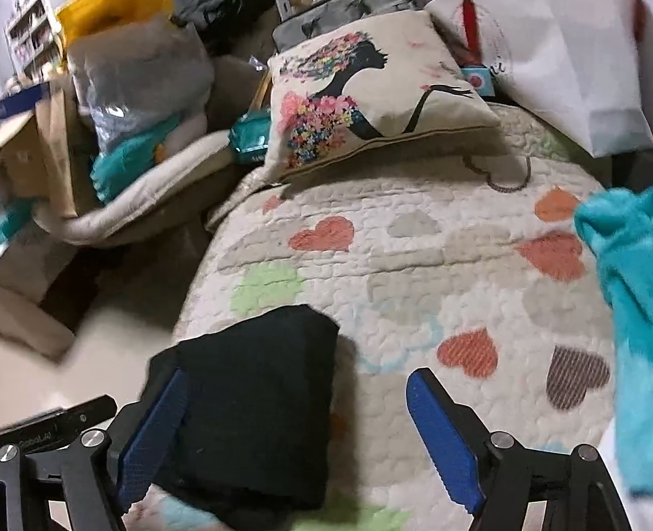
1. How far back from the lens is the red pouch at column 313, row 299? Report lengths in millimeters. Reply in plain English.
No red pouch in view, so I can't say.
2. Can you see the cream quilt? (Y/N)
Y
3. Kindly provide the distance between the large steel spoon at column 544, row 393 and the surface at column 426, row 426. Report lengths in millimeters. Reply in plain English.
I can't answer that: there isn't a large steel spoon in the photo.
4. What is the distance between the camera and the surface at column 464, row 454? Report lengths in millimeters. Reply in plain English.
Roughly 69 mm.
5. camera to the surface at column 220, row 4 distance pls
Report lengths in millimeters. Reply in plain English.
About 736 mm.
